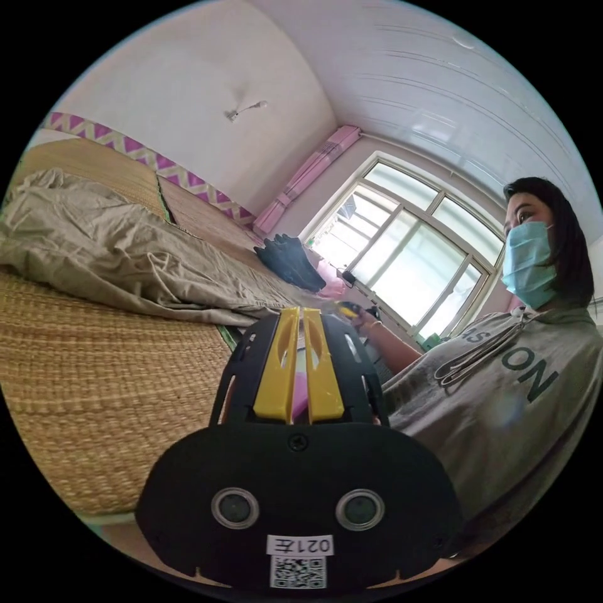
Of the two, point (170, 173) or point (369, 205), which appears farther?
point (369, 205)

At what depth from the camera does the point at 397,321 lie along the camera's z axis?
2404 mm

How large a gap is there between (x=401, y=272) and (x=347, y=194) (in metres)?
1.75

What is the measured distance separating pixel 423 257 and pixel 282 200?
261.8 centimetres

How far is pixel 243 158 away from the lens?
2.19m

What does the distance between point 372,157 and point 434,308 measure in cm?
297.6

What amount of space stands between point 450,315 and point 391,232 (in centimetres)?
159.8

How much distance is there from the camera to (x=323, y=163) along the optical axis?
2683 mm

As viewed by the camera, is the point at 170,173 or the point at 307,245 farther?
the point at 307,245

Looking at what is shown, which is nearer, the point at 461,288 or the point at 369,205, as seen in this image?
the point at 461,288

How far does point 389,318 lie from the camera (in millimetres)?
2441

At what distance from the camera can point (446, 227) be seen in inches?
82.70

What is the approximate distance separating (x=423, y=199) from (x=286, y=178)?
2597 mm

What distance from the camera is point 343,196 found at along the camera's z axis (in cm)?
287.9

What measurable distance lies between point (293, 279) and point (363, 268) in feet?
5.72

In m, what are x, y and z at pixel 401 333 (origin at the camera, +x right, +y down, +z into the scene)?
(1.408, 0.366, 2.285)

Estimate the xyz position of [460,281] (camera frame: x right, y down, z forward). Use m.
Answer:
(2.377, -0.387, 2.017)

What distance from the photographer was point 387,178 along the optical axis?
2.58m

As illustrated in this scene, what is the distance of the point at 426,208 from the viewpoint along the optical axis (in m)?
2.30

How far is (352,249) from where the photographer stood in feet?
9.38

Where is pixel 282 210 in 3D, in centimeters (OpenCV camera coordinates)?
(-38.9, -182.0, 304.1)
